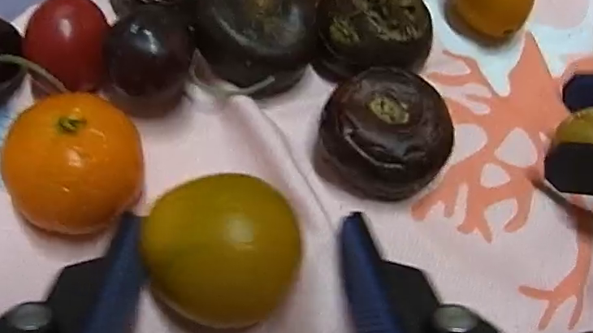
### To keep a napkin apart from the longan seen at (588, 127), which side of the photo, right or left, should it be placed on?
left

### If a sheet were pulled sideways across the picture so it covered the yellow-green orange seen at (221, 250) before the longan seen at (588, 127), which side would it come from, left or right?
left

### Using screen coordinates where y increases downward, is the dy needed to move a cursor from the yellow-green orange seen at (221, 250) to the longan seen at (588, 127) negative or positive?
negative

